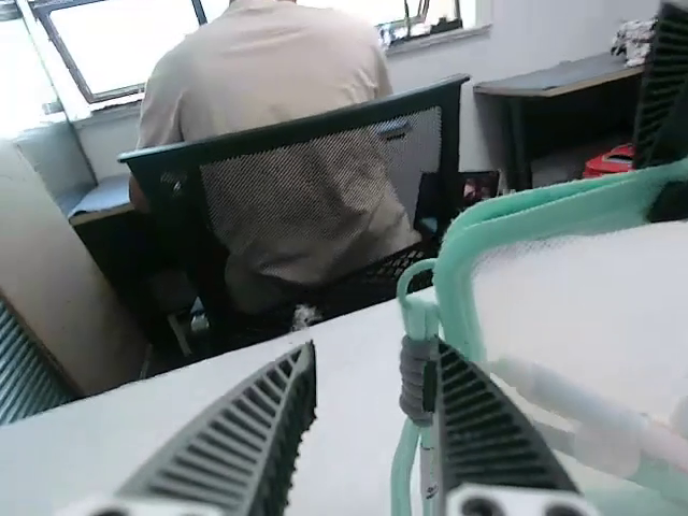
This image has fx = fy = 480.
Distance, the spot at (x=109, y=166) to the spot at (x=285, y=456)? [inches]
About 85.1 inches.
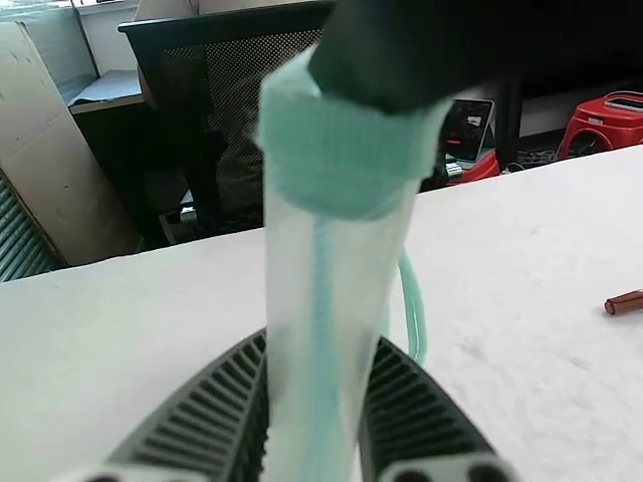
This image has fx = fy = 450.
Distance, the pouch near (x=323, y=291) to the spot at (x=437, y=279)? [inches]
About 11.9 inches.
